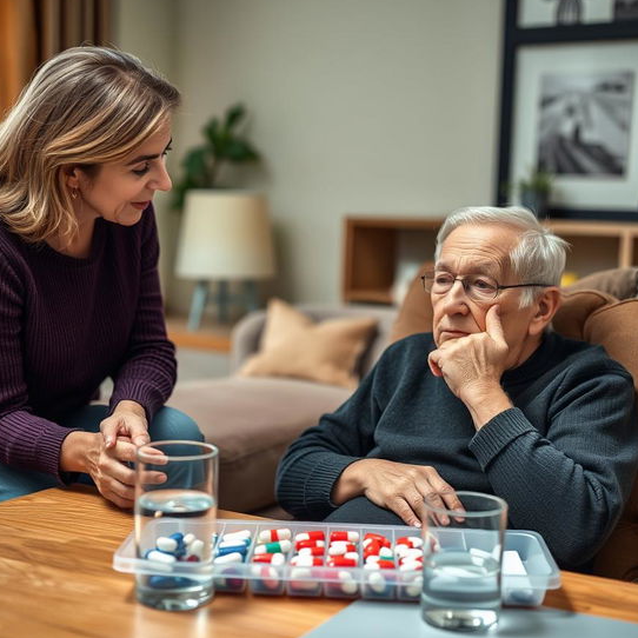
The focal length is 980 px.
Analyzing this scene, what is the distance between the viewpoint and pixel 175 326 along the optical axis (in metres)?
4.76

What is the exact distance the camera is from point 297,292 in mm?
4992

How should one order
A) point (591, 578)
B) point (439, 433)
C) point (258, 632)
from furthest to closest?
1. point (439, 433)
2. point (591, 578)
3. point (258, 632)

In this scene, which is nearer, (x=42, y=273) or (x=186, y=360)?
(x=42, y=273)

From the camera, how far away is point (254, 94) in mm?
4994

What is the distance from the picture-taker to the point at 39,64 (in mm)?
4278

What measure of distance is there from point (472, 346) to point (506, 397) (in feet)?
0.34

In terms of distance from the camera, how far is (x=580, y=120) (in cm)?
414

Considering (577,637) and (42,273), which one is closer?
(577,637)

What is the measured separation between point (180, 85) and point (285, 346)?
2143 millimetres

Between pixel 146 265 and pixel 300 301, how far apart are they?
300 cm

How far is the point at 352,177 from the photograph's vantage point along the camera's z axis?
4.76 m

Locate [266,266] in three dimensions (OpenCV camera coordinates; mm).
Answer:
(-253, -253, 4732)

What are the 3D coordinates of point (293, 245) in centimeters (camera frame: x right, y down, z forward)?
(-13, -37, 496)

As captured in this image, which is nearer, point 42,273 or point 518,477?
point 518,477

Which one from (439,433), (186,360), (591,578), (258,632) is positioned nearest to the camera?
(258,632)

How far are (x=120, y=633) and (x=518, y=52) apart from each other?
368 cm

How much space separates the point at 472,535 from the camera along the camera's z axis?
1.03 meters

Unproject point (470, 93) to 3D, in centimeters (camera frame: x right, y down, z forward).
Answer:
(68, -101, 443)

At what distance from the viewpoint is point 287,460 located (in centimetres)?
176

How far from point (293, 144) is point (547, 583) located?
3.97 meters

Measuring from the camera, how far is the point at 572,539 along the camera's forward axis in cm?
145

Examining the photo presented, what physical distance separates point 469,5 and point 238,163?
1.41 m
